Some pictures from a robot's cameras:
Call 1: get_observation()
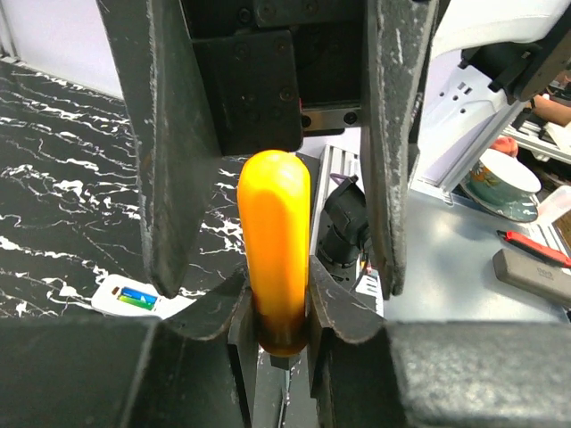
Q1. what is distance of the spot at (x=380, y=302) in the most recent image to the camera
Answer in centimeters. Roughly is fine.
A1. 55

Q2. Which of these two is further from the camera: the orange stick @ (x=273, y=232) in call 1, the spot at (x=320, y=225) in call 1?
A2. spot at (x=320, y=225) in call 1

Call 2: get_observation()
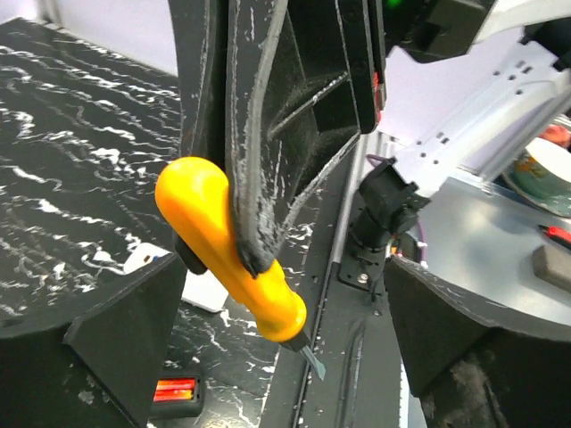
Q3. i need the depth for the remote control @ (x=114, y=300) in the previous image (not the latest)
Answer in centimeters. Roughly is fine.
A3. 42

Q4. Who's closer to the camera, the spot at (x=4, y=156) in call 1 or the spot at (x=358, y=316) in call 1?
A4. spot at (x=358, y=316) in call 1

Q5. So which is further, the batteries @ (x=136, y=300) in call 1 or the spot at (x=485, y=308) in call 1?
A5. spot at (x=485, y=308) in call 1

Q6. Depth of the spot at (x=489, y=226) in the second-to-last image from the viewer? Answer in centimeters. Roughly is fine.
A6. 77

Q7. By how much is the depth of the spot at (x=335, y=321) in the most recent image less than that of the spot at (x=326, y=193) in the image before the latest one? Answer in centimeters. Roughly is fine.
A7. 22

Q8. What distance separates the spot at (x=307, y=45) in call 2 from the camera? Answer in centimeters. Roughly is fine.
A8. 12

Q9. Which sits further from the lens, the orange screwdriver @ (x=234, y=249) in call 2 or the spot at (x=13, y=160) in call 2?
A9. spot at (x=13, y=160) in call 2

